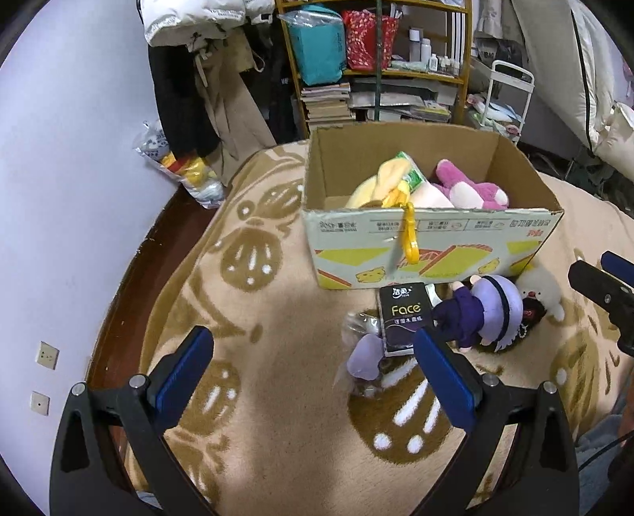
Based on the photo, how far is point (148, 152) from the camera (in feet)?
2.32

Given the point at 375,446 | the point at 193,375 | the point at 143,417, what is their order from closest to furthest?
the point at 143,417 < the point at 193,375 < the point at 375,446

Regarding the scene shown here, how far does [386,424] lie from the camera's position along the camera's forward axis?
178 millimetres

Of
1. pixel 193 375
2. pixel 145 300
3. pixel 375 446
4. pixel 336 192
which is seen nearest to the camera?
pixel 193 375

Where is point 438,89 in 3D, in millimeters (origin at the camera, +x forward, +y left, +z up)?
(761, -518, 711)

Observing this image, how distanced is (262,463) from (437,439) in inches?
6.53

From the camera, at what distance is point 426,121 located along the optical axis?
861mm

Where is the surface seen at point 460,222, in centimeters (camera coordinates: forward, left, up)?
(15.8, -10.6, 2.6)

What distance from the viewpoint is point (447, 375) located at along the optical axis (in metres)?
0.07

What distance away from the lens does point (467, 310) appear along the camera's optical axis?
18.8 centimetres

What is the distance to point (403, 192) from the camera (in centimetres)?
18.5

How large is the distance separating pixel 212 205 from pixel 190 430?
1016 mm

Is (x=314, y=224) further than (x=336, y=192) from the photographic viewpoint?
No

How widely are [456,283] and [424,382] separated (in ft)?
0.33

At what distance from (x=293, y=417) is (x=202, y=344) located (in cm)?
15.3

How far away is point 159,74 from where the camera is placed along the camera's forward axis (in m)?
0.52

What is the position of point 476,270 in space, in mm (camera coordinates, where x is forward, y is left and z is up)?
(214, -164, -13)

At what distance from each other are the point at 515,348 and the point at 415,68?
0.98 meters

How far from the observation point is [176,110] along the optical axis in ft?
2.06

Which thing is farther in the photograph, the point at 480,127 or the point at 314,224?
the point at 480,127

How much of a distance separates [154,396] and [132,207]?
1058mm

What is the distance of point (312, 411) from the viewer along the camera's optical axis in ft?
0.64

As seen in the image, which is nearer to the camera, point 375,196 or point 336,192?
point 375,196
